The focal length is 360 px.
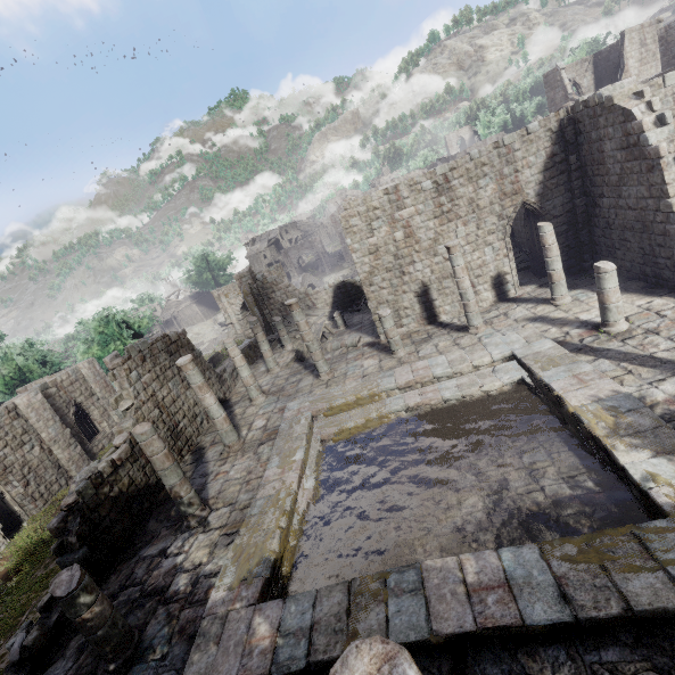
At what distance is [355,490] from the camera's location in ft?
32.6

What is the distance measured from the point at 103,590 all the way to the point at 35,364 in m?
30.6

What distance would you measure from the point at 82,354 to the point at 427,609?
3445 cm

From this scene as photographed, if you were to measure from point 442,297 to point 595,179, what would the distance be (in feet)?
25.0

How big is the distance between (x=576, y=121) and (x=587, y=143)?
1.13 m

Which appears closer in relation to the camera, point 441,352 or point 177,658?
point 177,658

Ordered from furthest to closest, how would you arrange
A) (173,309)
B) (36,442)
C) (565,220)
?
1. (173,309)
2. (36,442)
3. (565,220)

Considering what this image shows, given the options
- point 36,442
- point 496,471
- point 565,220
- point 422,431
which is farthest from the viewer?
point 36,442

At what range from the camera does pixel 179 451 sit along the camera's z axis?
14.8 meters

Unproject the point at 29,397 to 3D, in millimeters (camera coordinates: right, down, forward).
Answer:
(-18004, 3544, 21662)

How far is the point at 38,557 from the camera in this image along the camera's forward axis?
1615 cm

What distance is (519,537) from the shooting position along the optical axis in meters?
6.83

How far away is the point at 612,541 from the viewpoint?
560 centimetres

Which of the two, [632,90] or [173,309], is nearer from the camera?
[632,90]

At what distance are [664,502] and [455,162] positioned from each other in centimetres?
1448

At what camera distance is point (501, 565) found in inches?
233

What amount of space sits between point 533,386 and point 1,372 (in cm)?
3897

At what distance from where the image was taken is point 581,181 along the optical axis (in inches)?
608

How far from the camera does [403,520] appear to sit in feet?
27.1

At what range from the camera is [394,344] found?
1581cm

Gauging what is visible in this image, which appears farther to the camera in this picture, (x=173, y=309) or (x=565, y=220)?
(x=173, y=309)

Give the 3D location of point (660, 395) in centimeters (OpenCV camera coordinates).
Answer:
(748, 135, 825)

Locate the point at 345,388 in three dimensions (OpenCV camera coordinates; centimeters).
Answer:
(33, 201, 1421)
